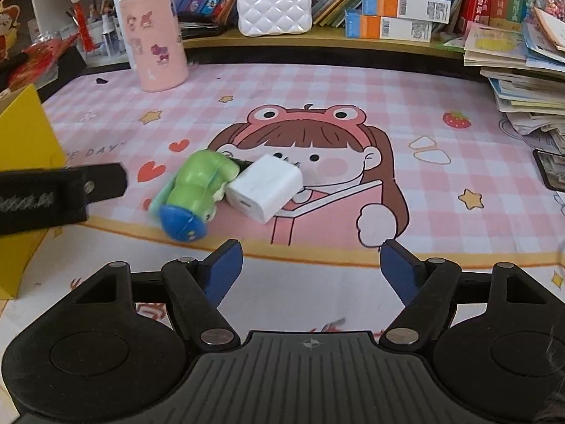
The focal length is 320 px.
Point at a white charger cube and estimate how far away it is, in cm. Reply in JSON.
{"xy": [266, 193], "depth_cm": 23.9}
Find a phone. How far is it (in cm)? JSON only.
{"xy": [560, 171], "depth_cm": 27.6}
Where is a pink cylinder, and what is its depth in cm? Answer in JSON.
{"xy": [156, 37], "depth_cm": 39.3}
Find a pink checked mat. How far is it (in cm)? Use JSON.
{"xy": [446, 185], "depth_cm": 27.3}
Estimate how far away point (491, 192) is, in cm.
26.2
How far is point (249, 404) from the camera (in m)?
0.04
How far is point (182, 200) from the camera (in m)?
0.21
